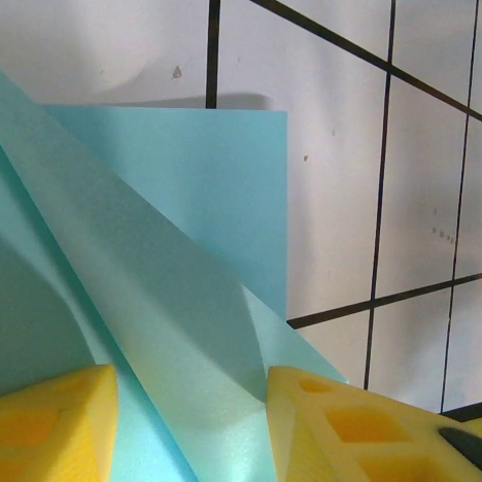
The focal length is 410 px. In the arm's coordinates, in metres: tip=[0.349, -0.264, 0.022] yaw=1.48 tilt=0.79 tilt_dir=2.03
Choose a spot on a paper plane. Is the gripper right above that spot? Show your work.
Paper plane: at (164, 245)
Where the gripper would land: (189, 385)
Gap right in the image ≈ -0.008 m
Gap up in the image ≈ 0.032 m
Image right, in the arm's axes = (cos(yaw), sin(yaw)) = (cos(1.48), sin(1.48)) = (0.091, 0.996)
Image up, in the arm's axes = (-sin(yaw), cos(yaw)) = (-0.996, 0.091)
Move = gap right · image right + gap up · image up = -0.008 · (0.091, 0.996) + 0.032 · (-0.996, 0.091) = (-0.033, -0.005) m
Target = tip + move = (0.349, -0.264) + (-0.033, -0.005) = (0.316, -0.269) m
Distance to move = √((-0.033)² + (-0.005)²) = 0.033 m
Lined up (within 0.02 m)? 0.033 ≥ 0.02, so no
